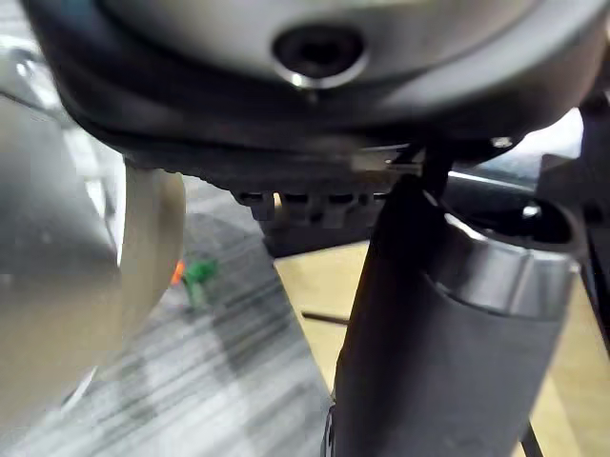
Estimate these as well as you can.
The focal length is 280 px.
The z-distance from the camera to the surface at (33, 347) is 0.10 m.
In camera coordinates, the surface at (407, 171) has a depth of 0.07 m.
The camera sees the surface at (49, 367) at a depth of 0.11 m.
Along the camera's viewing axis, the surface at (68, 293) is 0.11 m out.
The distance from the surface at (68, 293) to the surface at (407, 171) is 0.13 m.
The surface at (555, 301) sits 0.05 m from the camera.
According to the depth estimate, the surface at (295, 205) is 0.10 m from the camera.
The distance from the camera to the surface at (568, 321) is 0.16 m.
